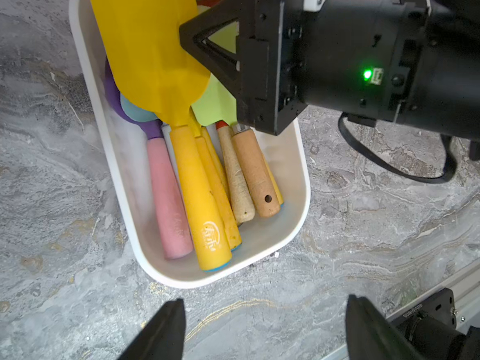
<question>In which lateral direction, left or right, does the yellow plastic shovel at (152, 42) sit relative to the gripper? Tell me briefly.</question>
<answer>Hmm, left.</answer>
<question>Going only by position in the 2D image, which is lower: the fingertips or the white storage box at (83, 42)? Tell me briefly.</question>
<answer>The fingertips are lower in the 2D image.</answer>
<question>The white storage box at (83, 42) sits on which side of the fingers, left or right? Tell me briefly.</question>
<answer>Easy: left.</answer>
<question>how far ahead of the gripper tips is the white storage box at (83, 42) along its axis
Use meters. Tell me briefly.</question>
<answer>Roughly 0.137 meters ahead of the tips.</answer>
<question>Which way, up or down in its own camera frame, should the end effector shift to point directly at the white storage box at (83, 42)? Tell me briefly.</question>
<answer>It's up.</answer>
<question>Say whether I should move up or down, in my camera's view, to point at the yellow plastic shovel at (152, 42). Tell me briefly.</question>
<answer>Up from the camera's view.</answer>
